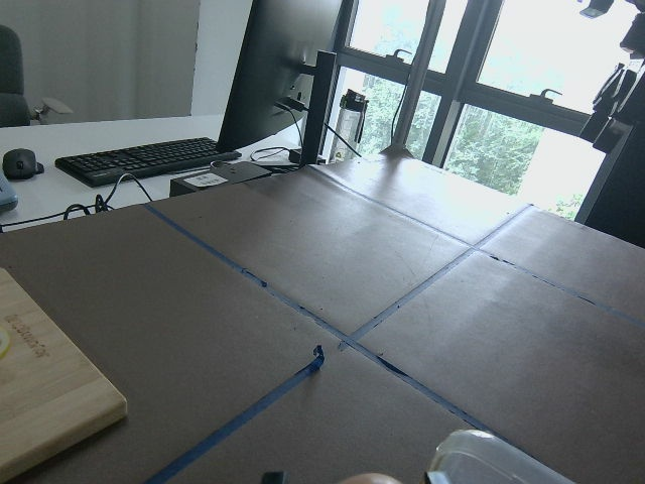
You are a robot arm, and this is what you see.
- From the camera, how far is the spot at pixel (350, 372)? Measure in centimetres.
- roughly 48.5cm
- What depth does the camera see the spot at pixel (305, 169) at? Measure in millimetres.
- roughly 1029mm
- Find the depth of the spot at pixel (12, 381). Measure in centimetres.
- roughly 36.6cm
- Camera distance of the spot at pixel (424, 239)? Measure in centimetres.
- roughly 82.7cm
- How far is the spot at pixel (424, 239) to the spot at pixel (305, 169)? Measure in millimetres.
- roughly 335mm
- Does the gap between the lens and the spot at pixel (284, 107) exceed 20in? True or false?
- true
